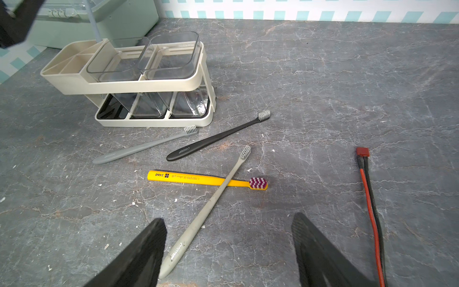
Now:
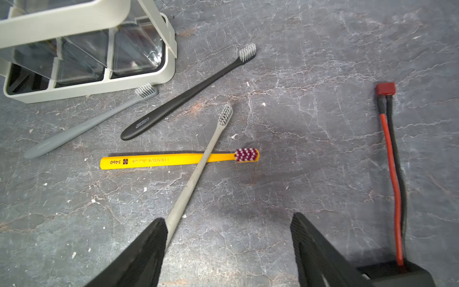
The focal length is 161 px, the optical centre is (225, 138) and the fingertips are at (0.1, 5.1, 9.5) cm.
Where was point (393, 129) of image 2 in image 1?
[370, 181]
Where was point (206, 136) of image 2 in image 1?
[228, 167]
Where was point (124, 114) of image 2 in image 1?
[170, 143]
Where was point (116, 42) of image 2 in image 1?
[177, 97]
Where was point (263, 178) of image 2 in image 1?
[269, 204]
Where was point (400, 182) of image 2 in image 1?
[377, 222]
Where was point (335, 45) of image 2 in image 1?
[326, 118]
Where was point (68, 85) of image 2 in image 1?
[139, 118]
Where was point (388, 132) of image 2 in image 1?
[365, 182]
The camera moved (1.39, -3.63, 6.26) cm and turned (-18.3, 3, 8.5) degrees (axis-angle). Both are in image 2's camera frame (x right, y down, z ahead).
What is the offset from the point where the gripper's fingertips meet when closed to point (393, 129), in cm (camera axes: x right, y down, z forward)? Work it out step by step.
Same point in image 1: (370, 181)
Lens distortion: small
Corrected for the turn = (370, 181) rotated by (18.3, -3, -8.5) degrees = (355, 108)
Disparity in x = 355 − 393 = -38 px
Pixels from centre = 355 − 225 = 130 px
Depth = (focal length × move right − pixels from centre × move ahead) / disparity = (161 × 1.39 − 130 × 6.26) / (-38) = (223.79 − 813.8) / (-38) = -590.01 / (-38) = 15.5 cm
Right of the camera = (x − centre x) × depth / focal length = (393 − 225) × 15.5 / 161 = 16.2 cm
Down from the camera = (y − centre y) × depth / focal length = (129 − 138) × 15.5 / 161 = -0.9 cm
From the fingertips = (right, down, depth) − fingertips = (16.2, -0.9, 15.5) − (0.1, 5.1, 9.5) = (16.1, -6.0, 6.0) cm
Between the fingers? no
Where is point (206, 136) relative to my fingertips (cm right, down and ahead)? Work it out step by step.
Same point in image 1: (228, 167)
Lens distortion: small, but non-square pixels can throw off triangulation
Estimated depth ≈ 18.4 cm
Right of the camera = (x − centre x) × depth / focal length = (206 − 225) × 18.4 / 161 = -2.2 cm
Down from the camera = (y − centre y) × depth / focal length = (136 − 138) × 18.4 / 161 = -0.2 cm
From the fingertips = (right, down, depth) − fingertips = (-2.2, -0.2, 18.4) − (0.1, 5.1, 9.5) = (-2.3, -5.3, 8.9) cm
Between the fingers? no
